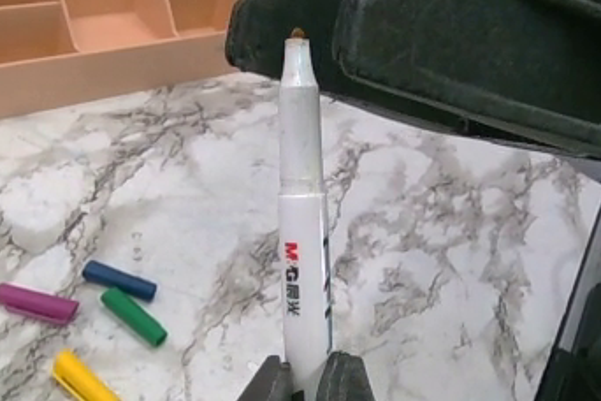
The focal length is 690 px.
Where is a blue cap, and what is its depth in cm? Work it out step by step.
Pixel: (97, 273)
Opposite edges: (85, 269), (155, 292)
Size in the image = sqrt((155 - 85)^2 + (292 - 269)^2) = 74 px
True size: about 4.1 cm
Depth = focal length * true size / size in the image = 690 * 4.1 / 74 = 38.2 cm
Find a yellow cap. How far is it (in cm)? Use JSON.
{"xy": [74, 375], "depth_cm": 34.8}
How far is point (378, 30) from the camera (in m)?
0.11
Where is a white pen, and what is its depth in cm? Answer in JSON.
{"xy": [304, 224], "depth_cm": 13.4}
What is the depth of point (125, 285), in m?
0.40
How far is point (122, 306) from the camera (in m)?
0.38
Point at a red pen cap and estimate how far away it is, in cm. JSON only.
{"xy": [27, 303], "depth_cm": 36.6}
